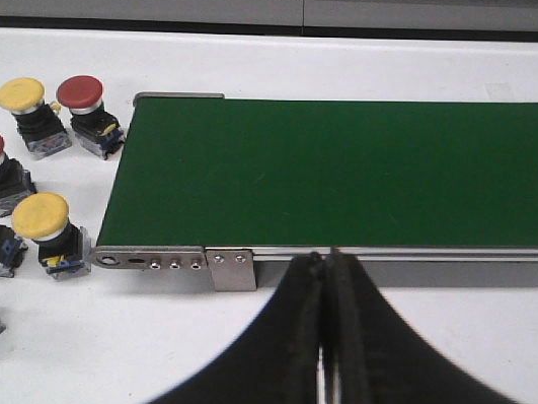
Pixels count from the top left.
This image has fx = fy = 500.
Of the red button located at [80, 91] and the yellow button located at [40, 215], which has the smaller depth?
the yellow button
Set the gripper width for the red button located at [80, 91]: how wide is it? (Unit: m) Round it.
0.04 m
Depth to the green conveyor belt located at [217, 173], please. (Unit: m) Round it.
0.39 m
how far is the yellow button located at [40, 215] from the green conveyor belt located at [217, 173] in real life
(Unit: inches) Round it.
5 in
